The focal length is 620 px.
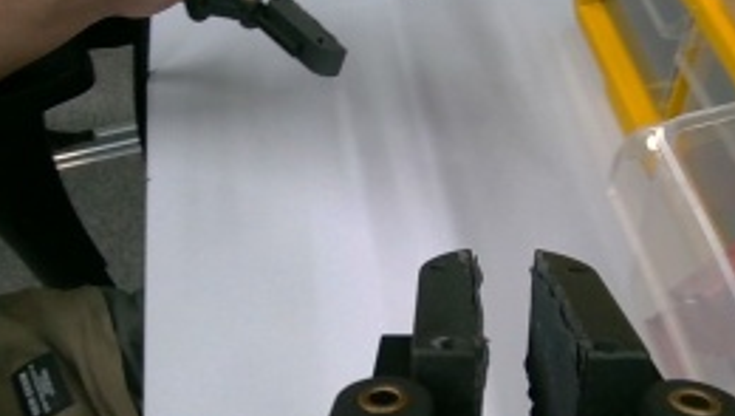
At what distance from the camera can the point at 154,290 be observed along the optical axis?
37.8cm

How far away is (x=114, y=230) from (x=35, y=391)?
88.4 centimetres

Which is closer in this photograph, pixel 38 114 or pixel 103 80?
pixel 38 114

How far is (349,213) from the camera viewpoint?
0.384 metres

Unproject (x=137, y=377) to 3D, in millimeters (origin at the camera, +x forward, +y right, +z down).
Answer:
(441, -160, 119)

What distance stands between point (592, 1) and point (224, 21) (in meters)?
0.280

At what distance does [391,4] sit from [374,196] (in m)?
0.180

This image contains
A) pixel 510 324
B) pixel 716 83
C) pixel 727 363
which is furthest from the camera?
pixel 510 324

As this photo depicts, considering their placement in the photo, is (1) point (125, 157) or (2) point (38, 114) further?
(1) point (125, 157)

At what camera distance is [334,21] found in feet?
1.595

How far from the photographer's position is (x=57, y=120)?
1416mm

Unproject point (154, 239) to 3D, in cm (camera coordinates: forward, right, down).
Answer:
(40.0, -13.2, 2.0)

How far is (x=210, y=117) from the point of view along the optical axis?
45.1cm

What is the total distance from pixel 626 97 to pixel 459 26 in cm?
14.5

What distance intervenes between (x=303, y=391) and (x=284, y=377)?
0.047ft

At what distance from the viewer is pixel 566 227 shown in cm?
34.9

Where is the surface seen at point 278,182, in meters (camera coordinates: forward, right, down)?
(0.408, -0.056, -0.016)

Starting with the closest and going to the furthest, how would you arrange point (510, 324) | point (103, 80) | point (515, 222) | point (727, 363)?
point (727, 363), point (510, 324), point (515, 222), point (103, 80)

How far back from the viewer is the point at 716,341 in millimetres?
117

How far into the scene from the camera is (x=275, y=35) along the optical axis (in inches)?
11.51

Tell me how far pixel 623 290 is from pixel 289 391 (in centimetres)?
18.8

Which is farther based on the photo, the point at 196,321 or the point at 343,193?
the point at 343,193

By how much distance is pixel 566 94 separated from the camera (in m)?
0.405
